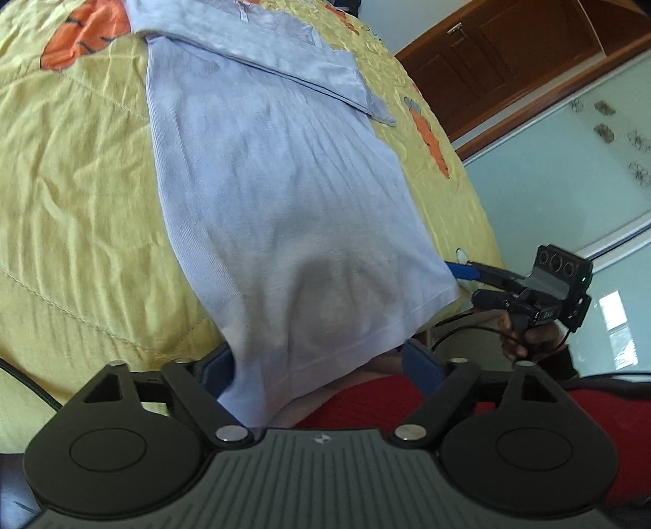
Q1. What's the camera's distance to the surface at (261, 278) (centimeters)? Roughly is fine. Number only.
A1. 17

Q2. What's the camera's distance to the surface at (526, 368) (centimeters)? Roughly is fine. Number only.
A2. 8

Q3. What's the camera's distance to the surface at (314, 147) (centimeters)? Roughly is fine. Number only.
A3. 25

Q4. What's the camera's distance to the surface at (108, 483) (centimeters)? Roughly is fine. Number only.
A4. 3

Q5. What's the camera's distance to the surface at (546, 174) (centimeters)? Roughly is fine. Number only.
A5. 99

